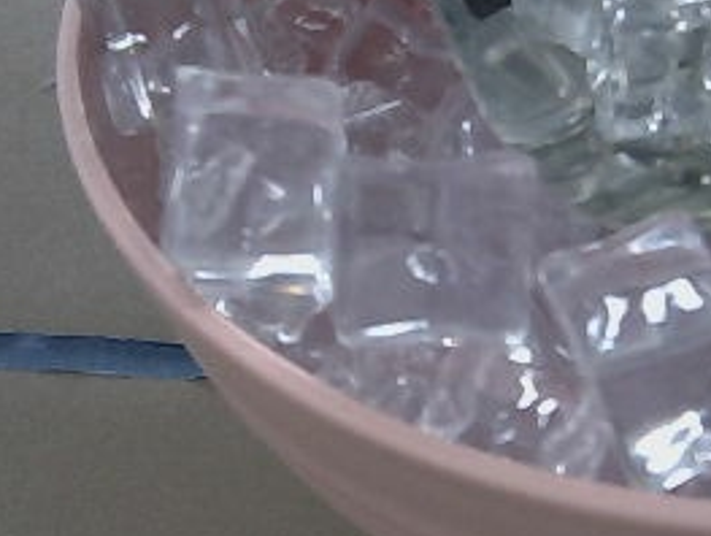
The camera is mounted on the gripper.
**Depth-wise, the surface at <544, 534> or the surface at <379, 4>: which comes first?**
surface at <544, 534>

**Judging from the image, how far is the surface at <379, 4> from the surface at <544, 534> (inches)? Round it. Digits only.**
5

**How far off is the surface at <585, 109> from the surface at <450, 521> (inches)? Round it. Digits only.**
3

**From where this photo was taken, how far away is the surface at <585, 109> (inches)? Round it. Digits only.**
8

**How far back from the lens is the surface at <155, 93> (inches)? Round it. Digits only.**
8

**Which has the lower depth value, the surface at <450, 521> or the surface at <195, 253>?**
surface at <450, 521>

